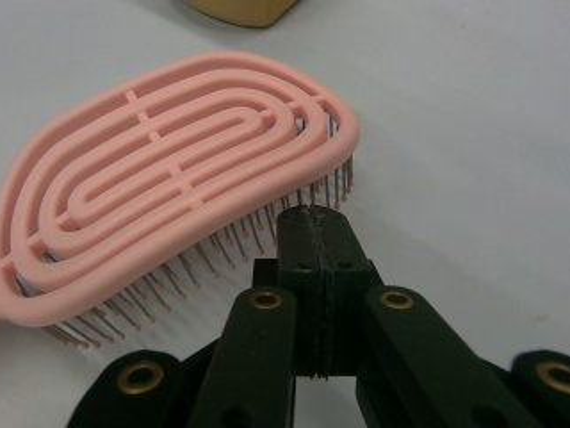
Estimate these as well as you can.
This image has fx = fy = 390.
est. distance the bristles at pixel [255, 236] to point [173, 312] - 36 millimeters
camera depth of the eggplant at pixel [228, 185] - not visible
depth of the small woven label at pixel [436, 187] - can't see any small woven label
